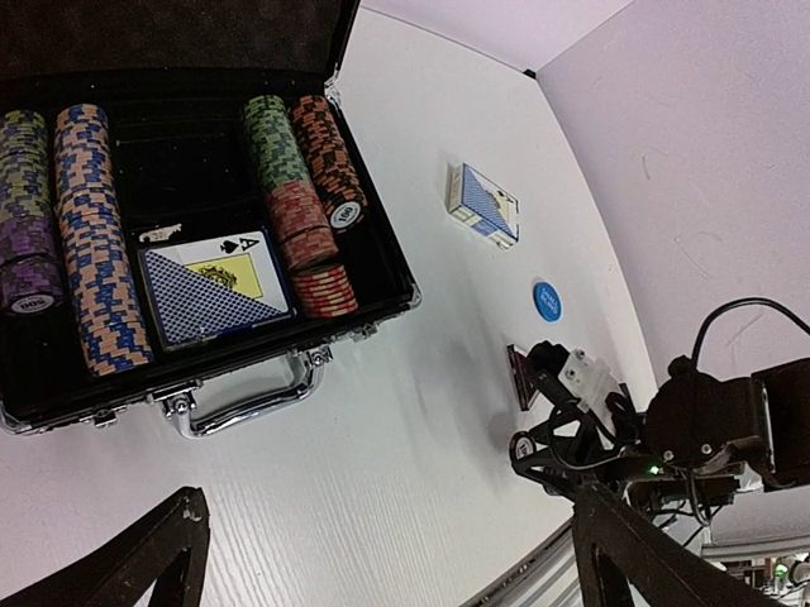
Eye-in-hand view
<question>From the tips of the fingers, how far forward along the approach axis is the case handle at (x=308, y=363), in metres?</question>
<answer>About 0.166 metres.</answer>
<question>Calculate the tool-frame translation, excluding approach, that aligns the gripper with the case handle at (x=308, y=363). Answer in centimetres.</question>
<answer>Left by 5.4 centimetres / down by 6.7 centimetres.</answer>
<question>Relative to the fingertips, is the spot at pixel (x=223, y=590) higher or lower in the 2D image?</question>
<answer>Lower.</answer>
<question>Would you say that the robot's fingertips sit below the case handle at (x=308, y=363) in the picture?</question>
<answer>Yes.</answer>
